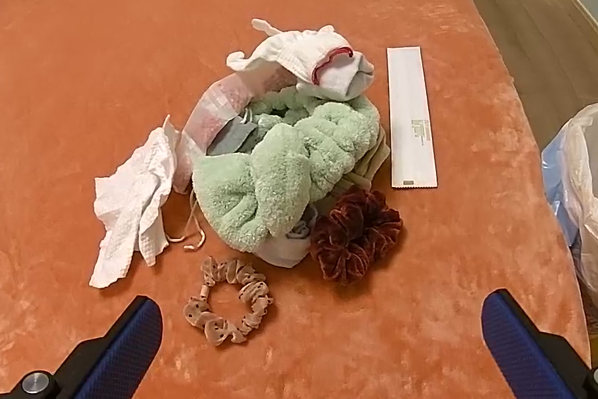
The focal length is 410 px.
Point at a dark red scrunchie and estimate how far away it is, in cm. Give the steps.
Pixel: (355, 235)
Edge pixels: (330, 210), (377, 262)
Size in pixels = √((377 - 330)² + (262 - 210)²) = 70 px
Actual size ≈ 5.8 cm
Distance = focal length × actual size / size in pixels = 410 × 5.8 / 70 = 34.0 cm
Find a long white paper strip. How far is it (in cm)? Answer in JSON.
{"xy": [411, 115], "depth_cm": 43.0}
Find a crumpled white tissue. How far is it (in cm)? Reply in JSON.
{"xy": [130, 203], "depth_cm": 35.8}
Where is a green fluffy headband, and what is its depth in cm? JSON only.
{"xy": [284, 172], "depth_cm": 28.0}
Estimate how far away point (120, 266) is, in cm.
33.9
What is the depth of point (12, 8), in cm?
85.9
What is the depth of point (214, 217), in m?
0.301
